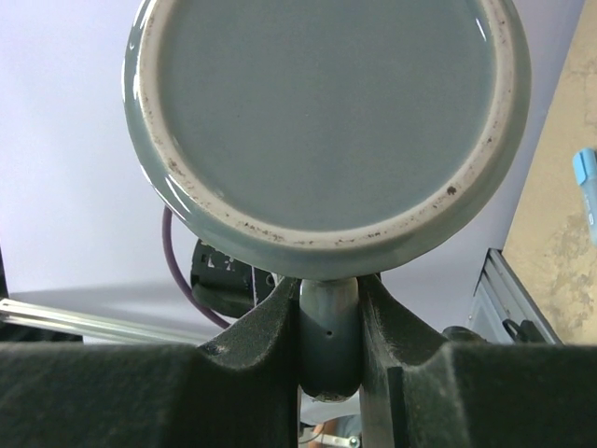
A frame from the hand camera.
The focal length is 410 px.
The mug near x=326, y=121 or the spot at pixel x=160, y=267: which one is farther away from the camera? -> the spot at pixel x=160, y=267
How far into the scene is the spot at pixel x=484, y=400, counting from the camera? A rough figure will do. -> 3 cm
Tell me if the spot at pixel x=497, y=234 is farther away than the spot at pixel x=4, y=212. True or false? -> false
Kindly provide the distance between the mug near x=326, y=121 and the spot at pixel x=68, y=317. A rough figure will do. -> 90 cm
